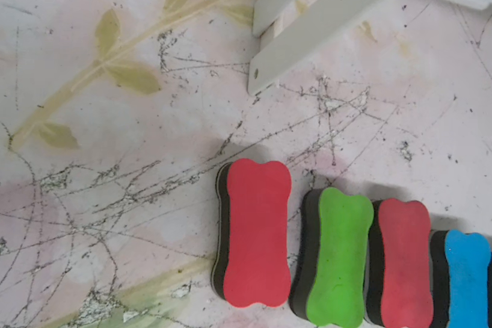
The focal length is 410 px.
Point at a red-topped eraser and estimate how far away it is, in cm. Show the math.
Position in the image: (252, 272)
Edge pixels: (220, 233), (287, 233)
Apparent size = 287 - 220 = 67 px
Actual size ≈ 3.6 cm
Depth = focal length * actual size / apparent size = 410 * 3.6 / 67 = 22.0 cm
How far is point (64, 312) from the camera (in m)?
0.196
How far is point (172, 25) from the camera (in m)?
0.236
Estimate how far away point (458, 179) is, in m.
0.291
